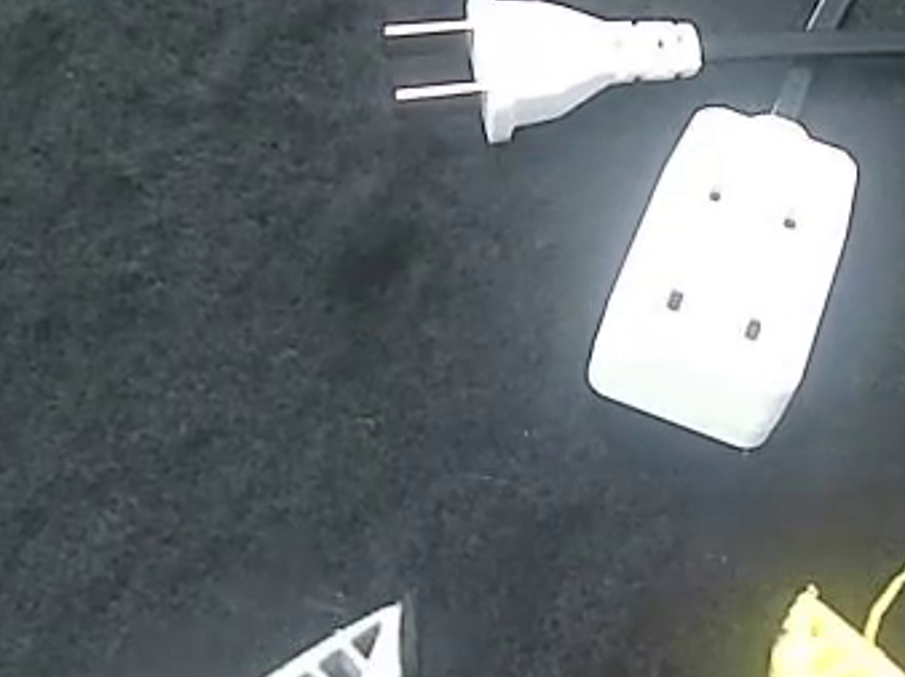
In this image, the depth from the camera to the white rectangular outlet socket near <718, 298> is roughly 0.18 meters.
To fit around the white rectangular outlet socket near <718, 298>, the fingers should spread 0.03 meters.
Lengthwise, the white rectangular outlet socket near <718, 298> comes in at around 0.05 meters.
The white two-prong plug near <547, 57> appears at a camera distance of 0.20 meters.
